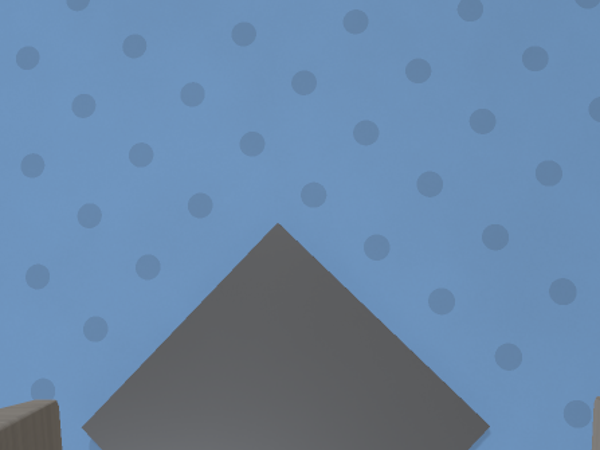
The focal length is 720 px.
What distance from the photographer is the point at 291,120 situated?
220mm

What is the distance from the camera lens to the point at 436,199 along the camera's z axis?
0.704 ft

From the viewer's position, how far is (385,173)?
0.217 m

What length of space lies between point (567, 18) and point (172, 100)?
4.82 inches

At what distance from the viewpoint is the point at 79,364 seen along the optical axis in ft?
0.716

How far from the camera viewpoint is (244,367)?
21.0 centimetres

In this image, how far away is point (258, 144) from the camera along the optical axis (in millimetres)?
220

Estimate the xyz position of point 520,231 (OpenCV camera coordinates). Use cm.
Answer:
(6.5, 0.2, 21.2)

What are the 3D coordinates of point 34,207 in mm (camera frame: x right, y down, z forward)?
(-83, -5, 224)

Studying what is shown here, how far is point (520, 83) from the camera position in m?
0.216

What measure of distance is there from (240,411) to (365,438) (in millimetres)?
37

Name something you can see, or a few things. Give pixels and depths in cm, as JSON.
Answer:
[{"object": "tile", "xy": [283, 409], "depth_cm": 20.8}]

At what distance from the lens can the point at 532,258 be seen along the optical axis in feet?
0.692
